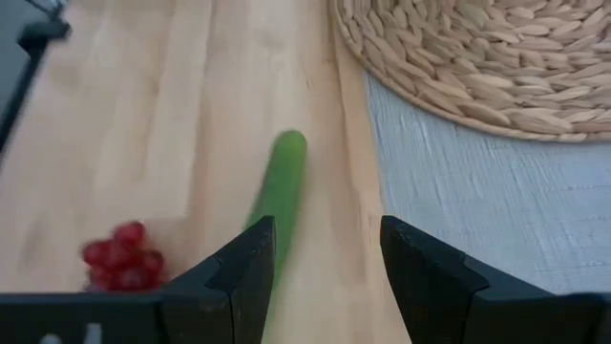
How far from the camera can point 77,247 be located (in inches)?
9.99

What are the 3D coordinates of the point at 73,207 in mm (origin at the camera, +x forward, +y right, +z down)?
(270, -202, 30)

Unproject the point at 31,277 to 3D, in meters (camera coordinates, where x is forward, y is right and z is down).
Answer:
(0.247, -0.218, 0.083)

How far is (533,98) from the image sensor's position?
0.831ft

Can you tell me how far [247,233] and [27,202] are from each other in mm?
302

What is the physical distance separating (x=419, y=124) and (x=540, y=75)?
112mm

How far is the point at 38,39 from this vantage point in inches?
14.45

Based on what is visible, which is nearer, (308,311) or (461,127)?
(308,311)

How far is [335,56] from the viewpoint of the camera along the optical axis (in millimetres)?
311

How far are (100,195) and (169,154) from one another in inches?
2.71

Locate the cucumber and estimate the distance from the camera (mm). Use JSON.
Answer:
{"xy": [284, 182], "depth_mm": 226}

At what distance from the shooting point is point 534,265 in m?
0.212

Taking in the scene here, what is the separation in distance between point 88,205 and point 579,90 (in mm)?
425

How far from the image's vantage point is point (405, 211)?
23.7 cm

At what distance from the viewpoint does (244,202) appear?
255 millimetres

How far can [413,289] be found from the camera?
0.269 ft

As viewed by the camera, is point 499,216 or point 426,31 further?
point 426,31

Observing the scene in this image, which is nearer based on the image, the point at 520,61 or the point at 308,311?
the point at 308,311
